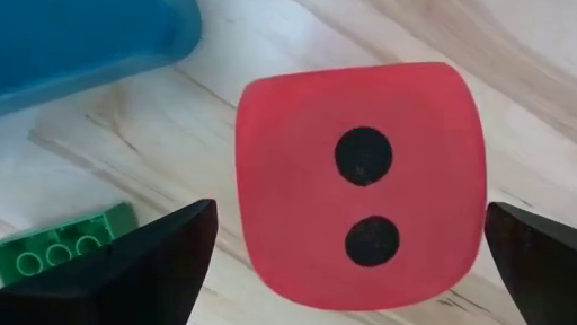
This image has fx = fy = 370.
If the green brick seen at (32, 251) should be pushed away from the red die seen at (367, 135), do the fingers go on its right or left side in the camera image?
A. right B. left
A
Putting the green brick seen at (32, 251) and the red die seen at (367, 135) in a lunchbox without changing their sideways order in the image, on which side does the green brick seen at (32, 251) end up: left or right?
A. right B. left
B
To bring the camera into contact with one of the green brick seen at (32, 251) or the red die seen at (367, 135), which needs less travel?
A. the red die B. the green brick
A
